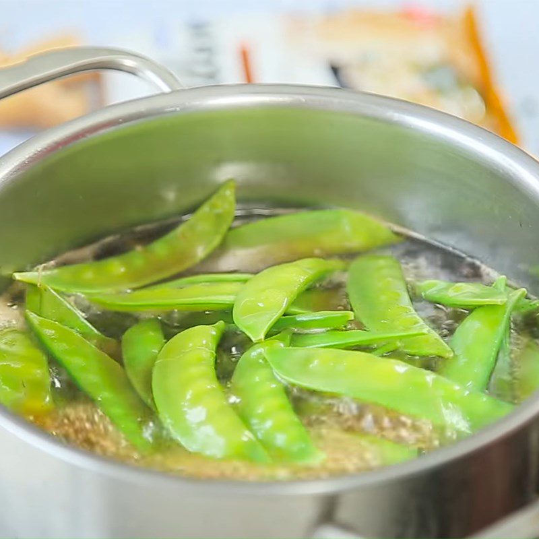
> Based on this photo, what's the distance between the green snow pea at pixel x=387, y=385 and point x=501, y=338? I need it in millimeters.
About 58 mm apart.
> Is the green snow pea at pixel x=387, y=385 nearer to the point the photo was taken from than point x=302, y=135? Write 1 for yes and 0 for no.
1
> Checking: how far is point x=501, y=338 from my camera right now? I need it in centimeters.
It's 47.4 cm away.
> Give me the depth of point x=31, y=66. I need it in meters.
About 0.513 m from the camera.
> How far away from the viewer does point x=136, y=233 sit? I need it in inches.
Depth: 21.9 in.
